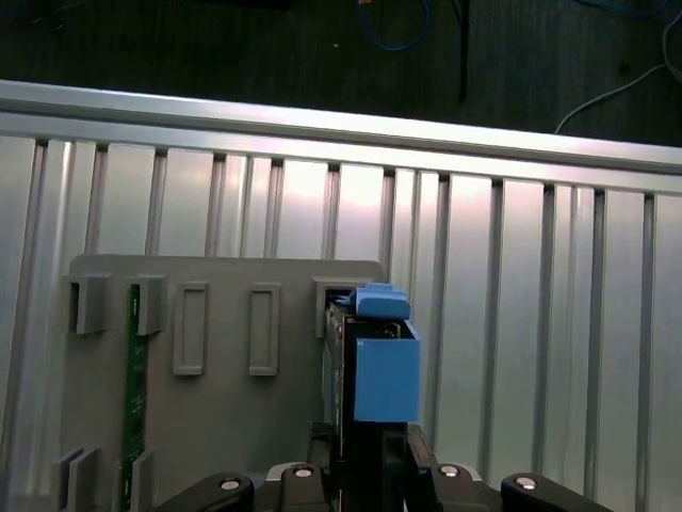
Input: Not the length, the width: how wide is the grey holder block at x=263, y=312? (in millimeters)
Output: 18
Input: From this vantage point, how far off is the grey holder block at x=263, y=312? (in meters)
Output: 0.269
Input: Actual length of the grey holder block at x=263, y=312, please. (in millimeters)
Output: 58
